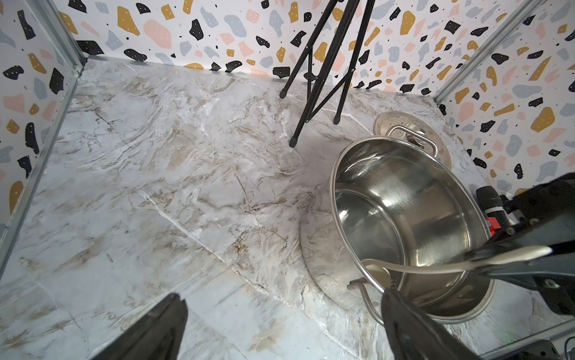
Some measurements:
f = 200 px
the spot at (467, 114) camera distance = 74.3 cm
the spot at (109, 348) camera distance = 6.3 cm
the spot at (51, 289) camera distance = 28.6 cm
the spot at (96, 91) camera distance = 44.4 cm
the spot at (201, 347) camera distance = 29.8 cm
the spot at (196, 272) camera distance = 33.8 cm
